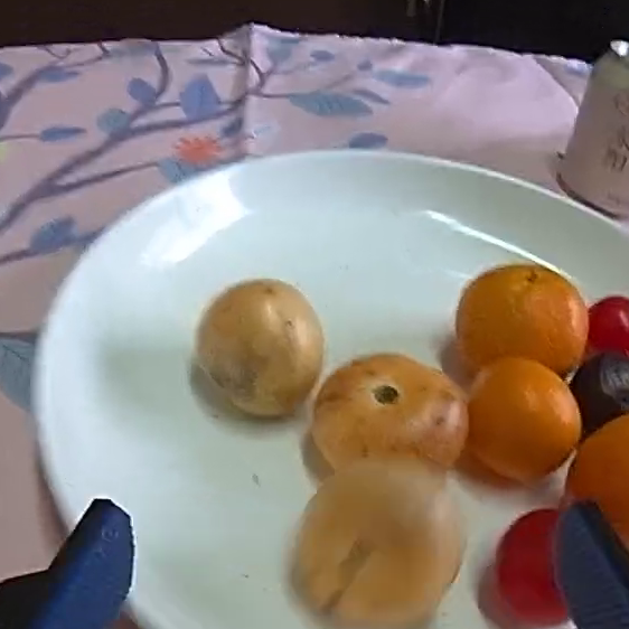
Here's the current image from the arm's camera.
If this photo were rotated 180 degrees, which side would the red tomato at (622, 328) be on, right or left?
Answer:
left
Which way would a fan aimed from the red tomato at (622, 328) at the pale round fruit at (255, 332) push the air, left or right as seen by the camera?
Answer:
left
